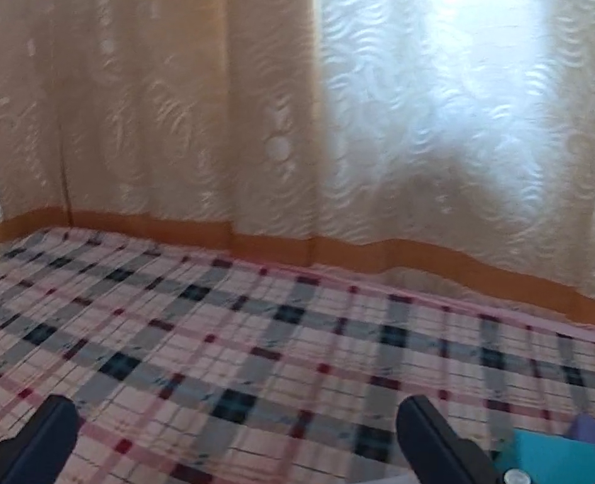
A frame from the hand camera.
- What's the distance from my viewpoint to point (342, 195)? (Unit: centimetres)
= 33.3
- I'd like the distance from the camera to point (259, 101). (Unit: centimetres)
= 31.5
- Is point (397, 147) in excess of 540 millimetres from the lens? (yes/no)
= no
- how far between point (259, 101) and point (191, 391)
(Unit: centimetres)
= 23.6
